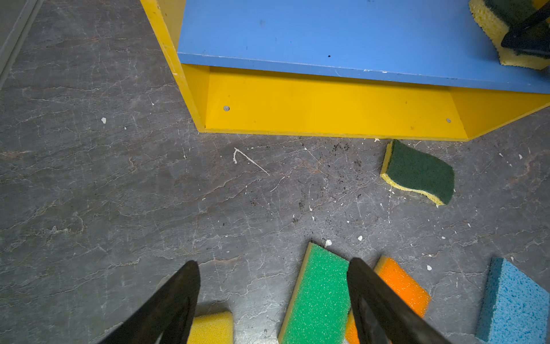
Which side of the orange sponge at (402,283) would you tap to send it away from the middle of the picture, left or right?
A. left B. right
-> A.
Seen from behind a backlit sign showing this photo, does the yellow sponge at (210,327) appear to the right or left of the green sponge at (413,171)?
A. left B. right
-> B.
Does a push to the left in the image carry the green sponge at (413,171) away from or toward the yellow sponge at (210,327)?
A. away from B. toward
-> B.
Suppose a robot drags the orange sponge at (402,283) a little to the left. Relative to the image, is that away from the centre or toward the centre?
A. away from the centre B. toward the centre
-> B.
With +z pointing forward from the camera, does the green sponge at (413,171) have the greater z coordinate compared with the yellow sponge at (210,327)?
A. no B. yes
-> B.
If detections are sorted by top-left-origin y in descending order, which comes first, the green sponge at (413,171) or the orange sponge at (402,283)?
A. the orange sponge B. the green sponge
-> A.
